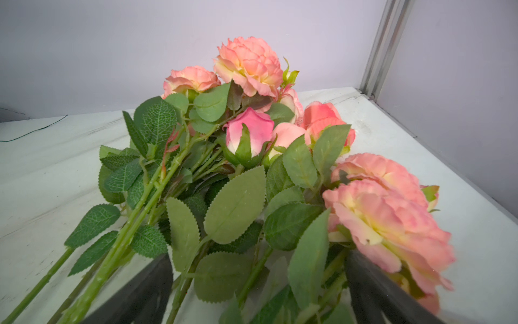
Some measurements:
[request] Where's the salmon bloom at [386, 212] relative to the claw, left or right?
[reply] right
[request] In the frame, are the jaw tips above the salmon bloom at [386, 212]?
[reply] no
